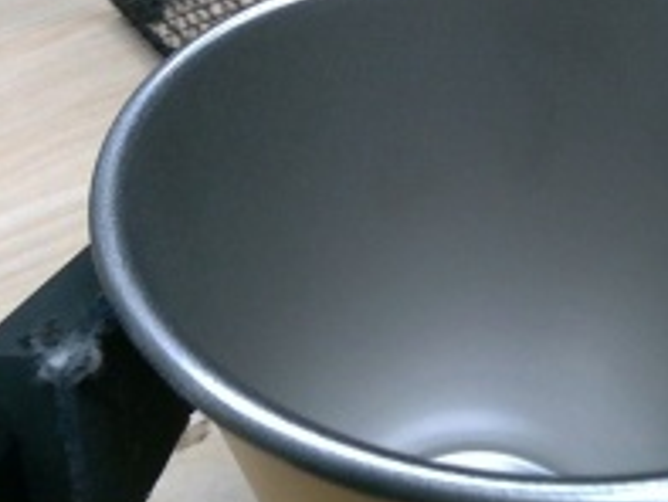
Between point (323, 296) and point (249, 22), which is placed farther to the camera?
point (323, 296)

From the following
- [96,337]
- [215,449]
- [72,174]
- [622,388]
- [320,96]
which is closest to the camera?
[96,337]

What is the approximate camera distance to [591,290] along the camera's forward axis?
0.111 meters

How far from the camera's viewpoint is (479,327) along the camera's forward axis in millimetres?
129

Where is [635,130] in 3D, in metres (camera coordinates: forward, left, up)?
(0.090, -0.039, 0.015)

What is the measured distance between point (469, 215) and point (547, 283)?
0.060 ft

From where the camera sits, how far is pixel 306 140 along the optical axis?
9.2cm

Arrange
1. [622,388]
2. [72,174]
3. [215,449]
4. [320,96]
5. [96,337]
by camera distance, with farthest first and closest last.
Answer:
[72,174] → [215,449] → [622,388] → [320,96] → [96,337]

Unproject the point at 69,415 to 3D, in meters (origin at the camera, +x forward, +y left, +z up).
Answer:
(0.067, 0.022, -0.014)

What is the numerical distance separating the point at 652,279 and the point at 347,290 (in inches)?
1.76

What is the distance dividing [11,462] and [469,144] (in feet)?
0.211

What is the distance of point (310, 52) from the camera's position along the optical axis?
8.6cm

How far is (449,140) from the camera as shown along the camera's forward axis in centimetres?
9.9

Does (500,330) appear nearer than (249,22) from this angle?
No

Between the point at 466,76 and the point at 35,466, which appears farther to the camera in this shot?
the point at 466,76

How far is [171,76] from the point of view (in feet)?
0.248

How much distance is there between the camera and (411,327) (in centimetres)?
12.7

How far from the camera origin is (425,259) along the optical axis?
0.117m

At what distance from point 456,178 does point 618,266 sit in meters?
0.027

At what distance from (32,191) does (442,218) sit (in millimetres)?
195

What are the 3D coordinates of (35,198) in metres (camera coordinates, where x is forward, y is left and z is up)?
(0.263, 0.099, 0.018)

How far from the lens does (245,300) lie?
9.5cm
